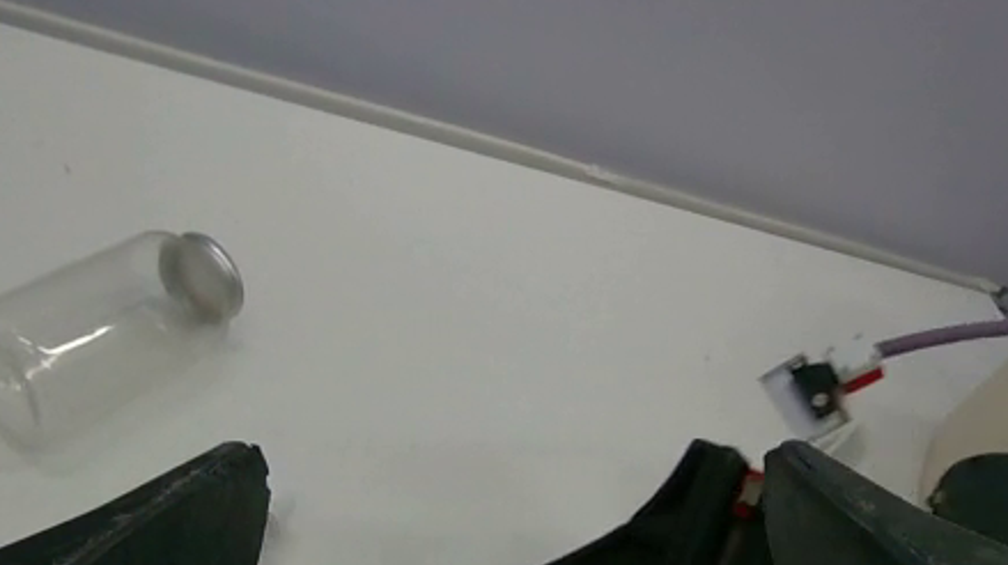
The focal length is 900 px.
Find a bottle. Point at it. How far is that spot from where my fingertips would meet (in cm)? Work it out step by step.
Where the fingertips would meet: at (515, 457), depth ≈ 14.9 cm
Bottle: at (76, 341), depth ≈ 43.7 cm
Forward = object depth - fingertip depth = 43.7 - 14.9 = 28.8 cm
Right of the fingertips ≈ -22.6 cm
Down from the fingertips ≈ -2.5 cm
Straight-line distance = √(forward² + right² + down²) = √(28.8² + (-22.6)² + (-2.5)²) = 36.7 cm
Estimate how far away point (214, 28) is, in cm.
70.0
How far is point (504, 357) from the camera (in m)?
0.607
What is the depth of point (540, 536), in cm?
52.2
